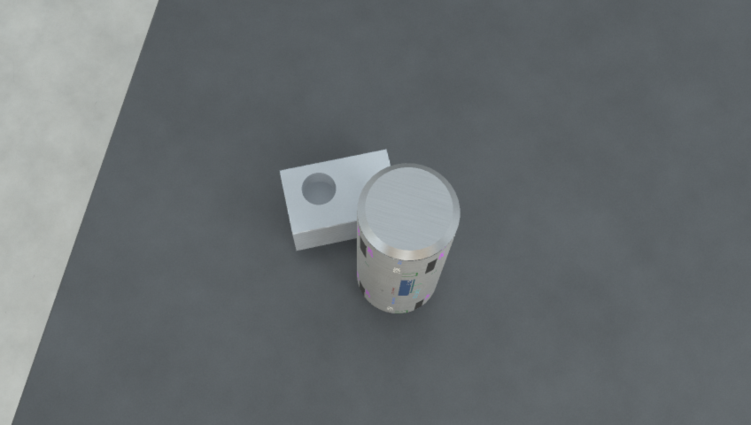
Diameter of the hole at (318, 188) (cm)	2.2
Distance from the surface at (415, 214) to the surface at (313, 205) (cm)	12.0
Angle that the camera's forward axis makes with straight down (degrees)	19
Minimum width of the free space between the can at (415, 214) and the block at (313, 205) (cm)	0.4
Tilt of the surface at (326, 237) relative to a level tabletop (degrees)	90
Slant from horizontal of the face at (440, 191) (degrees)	0
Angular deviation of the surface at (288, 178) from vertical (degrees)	90
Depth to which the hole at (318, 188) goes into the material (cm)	1.6
